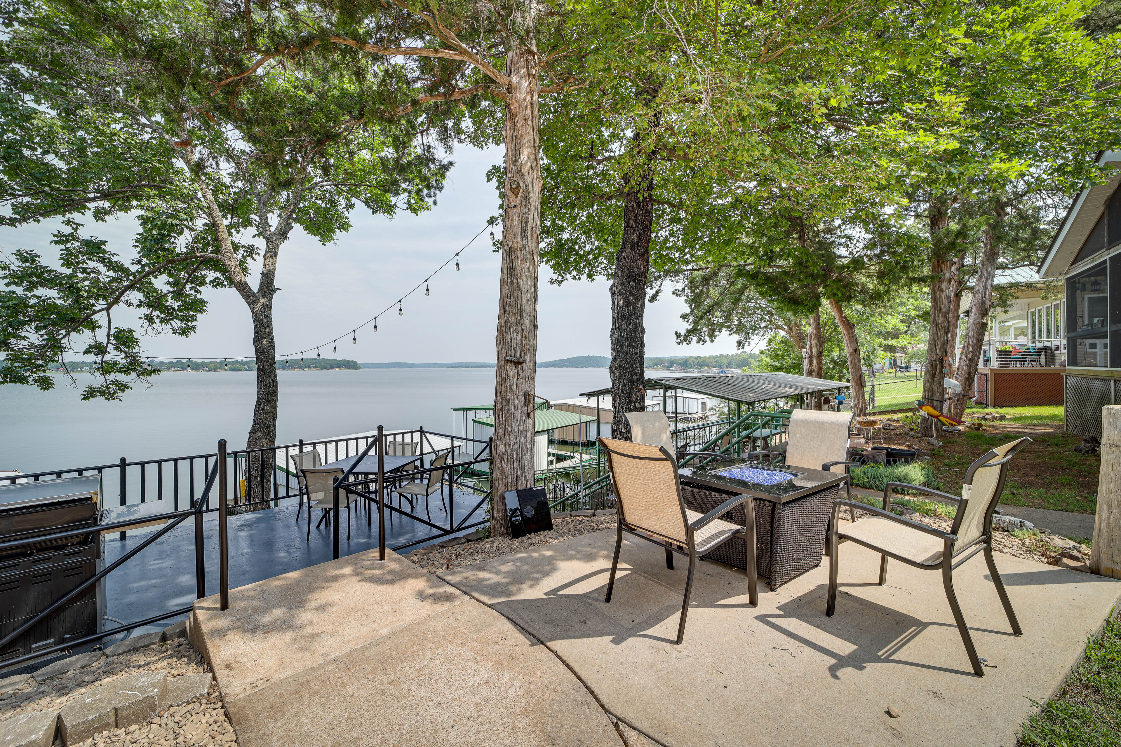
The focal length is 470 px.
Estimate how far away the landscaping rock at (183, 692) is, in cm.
210.9
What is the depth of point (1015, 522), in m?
4.168
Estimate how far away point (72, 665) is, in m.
2.535
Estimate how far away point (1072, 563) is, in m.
3.307
